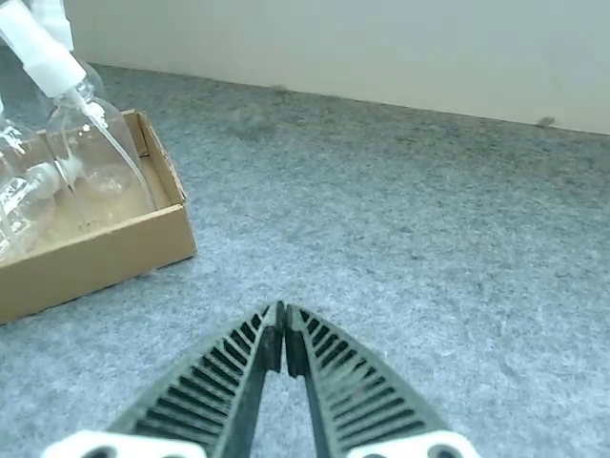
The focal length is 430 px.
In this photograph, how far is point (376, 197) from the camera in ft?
1.054

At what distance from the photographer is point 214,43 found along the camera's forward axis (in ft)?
1.539

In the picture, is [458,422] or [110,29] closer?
[458,422]

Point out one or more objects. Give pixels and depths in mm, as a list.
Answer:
- pale wall (381, 49): 406 mm
- box (96, 252): 240 mm

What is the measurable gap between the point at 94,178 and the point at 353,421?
1.034ft

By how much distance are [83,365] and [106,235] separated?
6.9cm

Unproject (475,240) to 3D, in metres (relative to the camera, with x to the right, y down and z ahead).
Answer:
(0.104, 0.007, 0.281)

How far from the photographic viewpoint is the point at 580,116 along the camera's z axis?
14.83 inches

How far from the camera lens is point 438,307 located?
0.242 m

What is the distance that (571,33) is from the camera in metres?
0.342

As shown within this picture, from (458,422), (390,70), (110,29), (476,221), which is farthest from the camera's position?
(110,29)

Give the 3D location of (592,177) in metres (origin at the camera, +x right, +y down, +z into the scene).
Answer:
(0.210, -0.039, 0.328)

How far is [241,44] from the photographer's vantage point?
0.458 m

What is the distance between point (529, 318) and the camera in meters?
0.235

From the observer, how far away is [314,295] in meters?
0.251

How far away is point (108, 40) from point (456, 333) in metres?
0.523

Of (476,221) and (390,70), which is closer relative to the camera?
(476,221)

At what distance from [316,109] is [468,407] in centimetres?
31.8
